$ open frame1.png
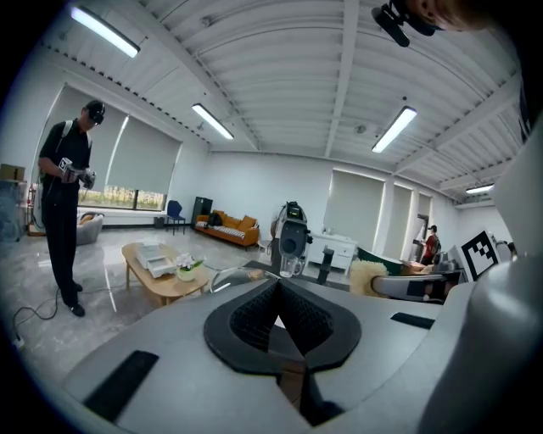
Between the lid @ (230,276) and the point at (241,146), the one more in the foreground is the lid @ (230,276).
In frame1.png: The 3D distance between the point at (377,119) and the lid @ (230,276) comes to 278 centimeters.
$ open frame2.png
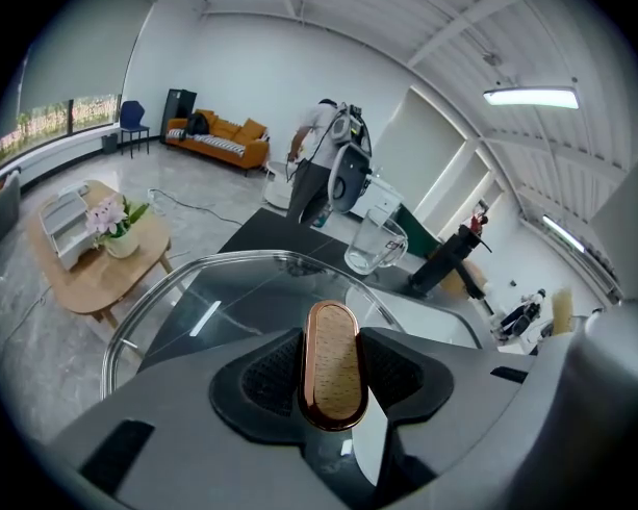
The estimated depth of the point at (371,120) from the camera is 201 centimeters.
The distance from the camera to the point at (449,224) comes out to 305 centimeters.
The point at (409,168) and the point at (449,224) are 177 centimeters apart.
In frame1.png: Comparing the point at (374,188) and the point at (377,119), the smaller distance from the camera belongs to the point at (377,119).
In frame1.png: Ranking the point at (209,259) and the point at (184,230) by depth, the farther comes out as the point at (184,230).
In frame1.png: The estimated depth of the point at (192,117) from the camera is 235 centimeters.
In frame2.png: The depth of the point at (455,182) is 246 centimeters.
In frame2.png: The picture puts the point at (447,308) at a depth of 36 centimeters.
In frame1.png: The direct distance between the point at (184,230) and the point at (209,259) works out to 165 centimeters.
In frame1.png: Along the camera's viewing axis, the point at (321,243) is 270 centimeters out.
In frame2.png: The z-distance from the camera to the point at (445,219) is 299 centimeters.
